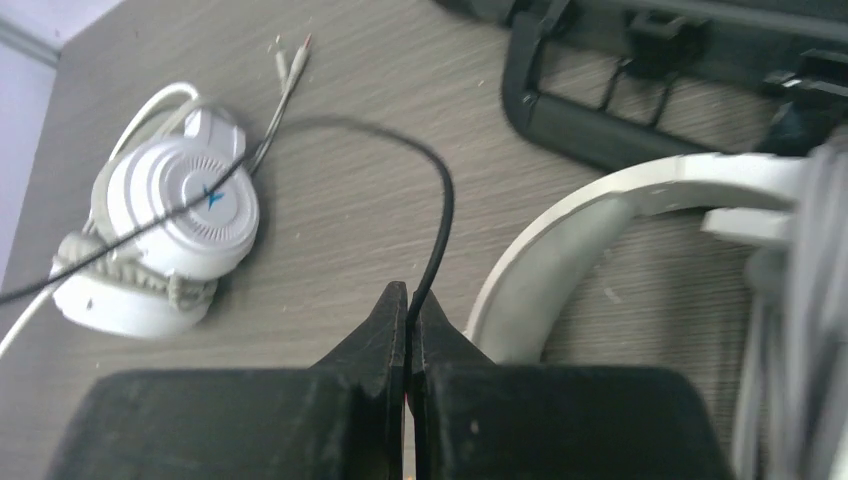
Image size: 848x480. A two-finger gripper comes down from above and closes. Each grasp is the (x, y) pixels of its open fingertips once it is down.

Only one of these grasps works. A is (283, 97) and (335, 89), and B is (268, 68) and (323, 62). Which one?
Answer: B

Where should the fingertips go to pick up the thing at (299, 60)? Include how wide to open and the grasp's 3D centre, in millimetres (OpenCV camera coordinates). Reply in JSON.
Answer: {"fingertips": [[272, 68], [316, 67]], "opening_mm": 55, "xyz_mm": [-105, -148, 360]}

